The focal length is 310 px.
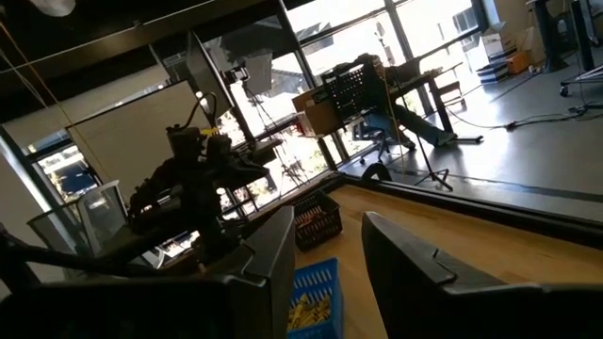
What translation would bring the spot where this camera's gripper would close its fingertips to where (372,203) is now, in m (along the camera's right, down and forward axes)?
(0.127, 0.050, 0.525)

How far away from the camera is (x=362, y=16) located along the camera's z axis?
398.8 centimetres

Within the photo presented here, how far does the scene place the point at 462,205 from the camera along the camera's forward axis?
0.463 metres

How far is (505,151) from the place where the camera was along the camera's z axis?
97.62 inches

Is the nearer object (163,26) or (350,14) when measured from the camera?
(163,26)

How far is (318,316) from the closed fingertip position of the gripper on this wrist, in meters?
0.297

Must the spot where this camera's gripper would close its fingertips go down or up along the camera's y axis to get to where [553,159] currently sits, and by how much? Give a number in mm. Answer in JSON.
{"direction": "up", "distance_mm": 93}

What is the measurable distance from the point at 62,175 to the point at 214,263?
339.8 cm

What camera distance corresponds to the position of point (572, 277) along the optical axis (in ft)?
0.945

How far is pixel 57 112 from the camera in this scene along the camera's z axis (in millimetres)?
3094

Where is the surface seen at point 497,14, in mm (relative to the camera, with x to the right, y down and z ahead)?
(2723, -2217, 4313)

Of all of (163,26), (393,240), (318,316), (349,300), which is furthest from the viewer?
(163,26)

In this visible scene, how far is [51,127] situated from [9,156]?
1.414ft

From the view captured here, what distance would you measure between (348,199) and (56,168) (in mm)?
3638

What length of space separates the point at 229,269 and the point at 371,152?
12.543 ft

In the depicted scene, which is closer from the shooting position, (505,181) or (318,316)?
(318,316)

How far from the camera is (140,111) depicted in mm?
2801

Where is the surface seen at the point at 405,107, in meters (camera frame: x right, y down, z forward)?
(0.957, -0.604, 2.948)

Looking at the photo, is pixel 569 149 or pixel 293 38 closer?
pixel 569 149

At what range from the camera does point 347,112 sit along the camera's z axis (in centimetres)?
245.8

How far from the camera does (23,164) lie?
9.904ft

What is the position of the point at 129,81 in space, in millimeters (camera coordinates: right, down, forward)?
(-1888, -953, 3252)

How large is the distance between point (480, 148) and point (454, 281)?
10.183 ft

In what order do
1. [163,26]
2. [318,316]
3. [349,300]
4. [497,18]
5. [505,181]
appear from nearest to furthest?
[318,316], [349,300], [505,181], [163,26], [497,18]

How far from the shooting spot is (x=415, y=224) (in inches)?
19.31

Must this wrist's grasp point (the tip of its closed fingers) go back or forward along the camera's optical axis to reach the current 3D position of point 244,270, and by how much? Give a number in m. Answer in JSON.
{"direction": "back", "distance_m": 0.047}

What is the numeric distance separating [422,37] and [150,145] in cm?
375.9
